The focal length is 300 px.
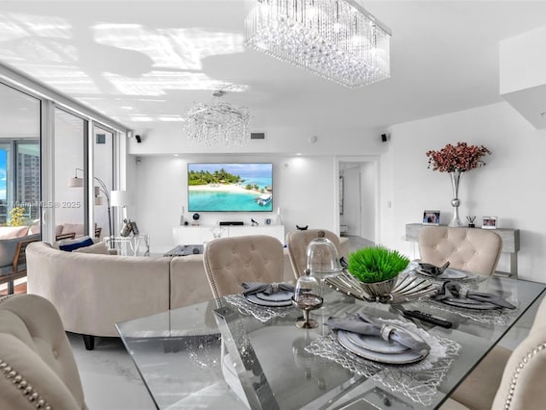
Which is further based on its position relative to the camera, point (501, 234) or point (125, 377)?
point (501, 234)

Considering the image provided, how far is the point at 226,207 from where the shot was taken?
20.5 ft

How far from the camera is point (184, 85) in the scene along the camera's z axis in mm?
3525

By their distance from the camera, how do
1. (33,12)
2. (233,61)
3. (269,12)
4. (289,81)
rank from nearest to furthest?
(269,12), (33,12), (233,61), (289,81)

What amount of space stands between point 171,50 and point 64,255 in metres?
2.01

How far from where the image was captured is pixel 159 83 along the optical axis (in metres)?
3.44

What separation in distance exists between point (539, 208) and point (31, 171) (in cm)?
651

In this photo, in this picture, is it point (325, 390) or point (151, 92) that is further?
point (151, 92)

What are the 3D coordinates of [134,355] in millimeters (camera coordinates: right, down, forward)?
(-470, 508, 988)

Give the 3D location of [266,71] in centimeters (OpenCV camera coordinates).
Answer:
(-7, -143, 318)

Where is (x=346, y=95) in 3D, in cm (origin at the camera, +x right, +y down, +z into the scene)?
(98, -147, 402)

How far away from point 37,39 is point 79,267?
1.97m

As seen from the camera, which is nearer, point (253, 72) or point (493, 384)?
point (493, 384)

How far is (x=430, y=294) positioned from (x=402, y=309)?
0.70 ft

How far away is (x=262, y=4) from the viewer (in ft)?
5.52

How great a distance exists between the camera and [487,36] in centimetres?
257

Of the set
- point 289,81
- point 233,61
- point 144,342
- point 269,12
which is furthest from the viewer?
point 289,81

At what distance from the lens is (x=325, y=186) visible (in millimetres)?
6353

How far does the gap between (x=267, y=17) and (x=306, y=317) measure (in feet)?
5.29

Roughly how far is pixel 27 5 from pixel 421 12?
284cm

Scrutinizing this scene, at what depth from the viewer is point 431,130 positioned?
5.05 m

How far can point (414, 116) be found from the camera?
504 cm

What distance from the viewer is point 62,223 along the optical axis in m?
4.16
